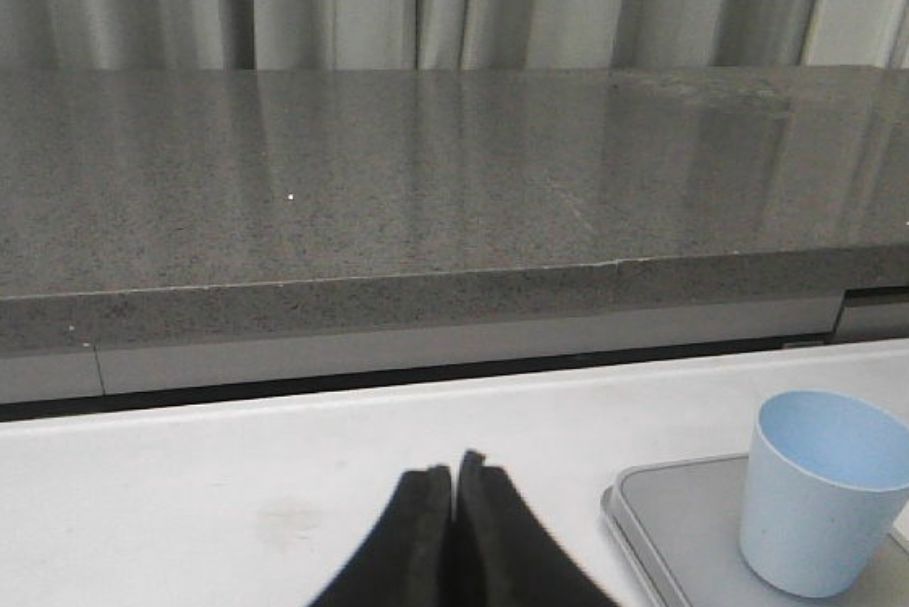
[INFO] the scale range from camera (centimetres): 42
[INFO] the cup depth value (centimetres): 35
[INFO] the cup span (centimetres): 10
